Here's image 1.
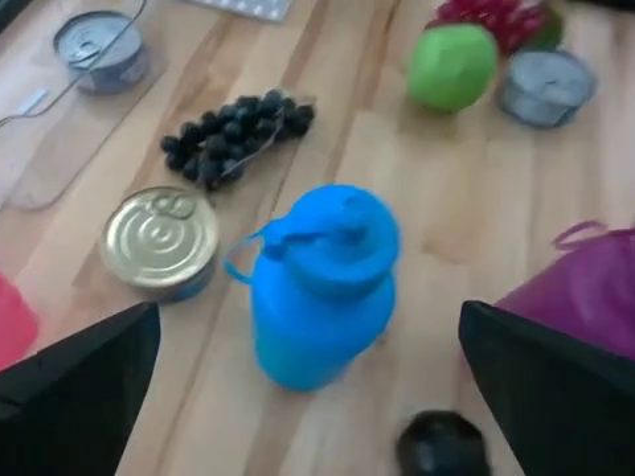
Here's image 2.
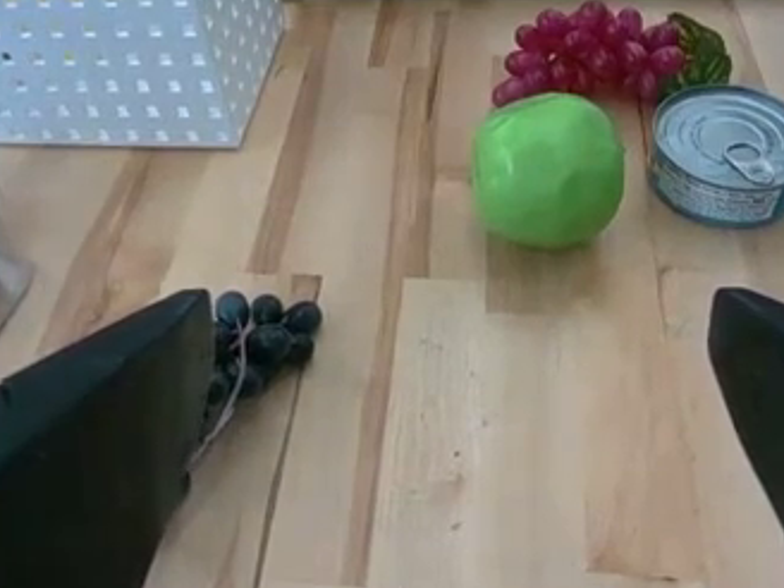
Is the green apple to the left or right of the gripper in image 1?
right
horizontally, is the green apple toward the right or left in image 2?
right
